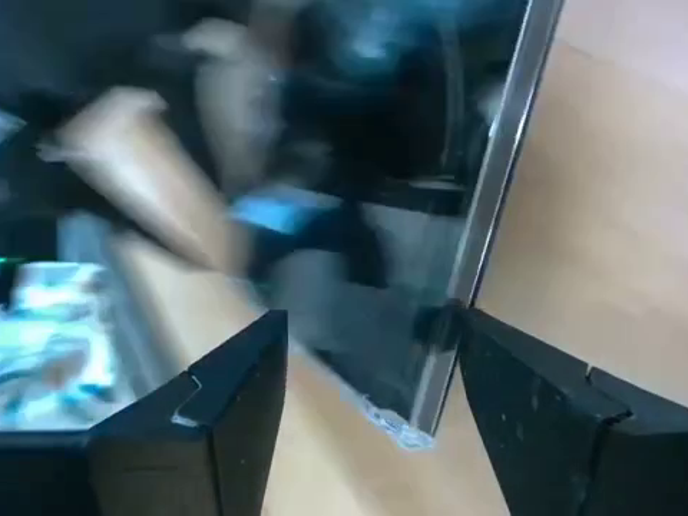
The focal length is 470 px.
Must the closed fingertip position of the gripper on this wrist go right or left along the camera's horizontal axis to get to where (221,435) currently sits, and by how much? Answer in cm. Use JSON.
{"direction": "left", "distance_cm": 2.5}

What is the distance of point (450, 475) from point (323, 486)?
0.063m

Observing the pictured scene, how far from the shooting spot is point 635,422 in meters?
0.059

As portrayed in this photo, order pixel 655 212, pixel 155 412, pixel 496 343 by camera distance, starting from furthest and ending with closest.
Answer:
1. pixel 655 212
2. pixel 496 343
3. pixel 155 412

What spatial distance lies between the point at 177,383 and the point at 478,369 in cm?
5.7

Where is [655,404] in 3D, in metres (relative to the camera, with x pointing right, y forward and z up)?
(0.042, 0.064, -0.020)

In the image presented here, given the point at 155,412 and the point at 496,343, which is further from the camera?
the point at 496,343

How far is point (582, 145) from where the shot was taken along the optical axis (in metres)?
0.119

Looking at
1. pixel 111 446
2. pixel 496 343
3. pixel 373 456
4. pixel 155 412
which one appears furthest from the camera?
pixel 373 456

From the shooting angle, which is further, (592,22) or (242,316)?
(242,316)

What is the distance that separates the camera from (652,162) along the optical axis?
10.8cm

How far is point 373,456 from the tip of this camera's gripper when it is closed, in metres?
0.080

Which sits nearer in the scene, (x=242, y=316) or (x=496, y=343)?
(x=496, y=343)

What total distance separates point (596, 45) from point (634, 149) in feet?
0.095

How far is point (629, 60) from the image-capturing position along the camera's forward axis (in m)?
0.112

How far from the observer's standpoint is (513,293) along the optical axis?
5.15 inches

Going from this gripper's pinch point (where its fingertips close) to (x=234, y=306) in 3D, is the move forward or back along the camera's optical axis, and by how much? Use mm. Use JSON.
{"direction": "forward", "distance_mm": 120}

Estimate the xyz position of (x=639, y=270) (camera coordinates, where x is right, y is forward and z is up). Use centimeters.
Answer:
(6.9, 10.9, -0.3)

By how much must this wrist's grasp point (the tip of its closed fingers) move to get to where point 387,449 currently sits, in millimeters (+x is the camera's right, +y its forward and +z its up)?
(7, 55, -49)

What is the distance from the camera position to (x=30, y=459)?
0.033 metres

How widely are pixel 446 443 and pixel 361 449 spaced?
3.8 cm

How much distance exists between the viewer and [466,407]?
14.4cm

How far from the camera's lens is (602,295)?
0.115m

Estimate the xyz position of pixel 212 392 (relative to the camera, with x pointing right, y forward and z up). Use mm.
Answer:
(-19, 67, -19)

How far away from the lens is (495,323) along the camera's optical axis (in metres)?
0.096

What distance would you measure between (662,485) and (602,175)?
85 mm
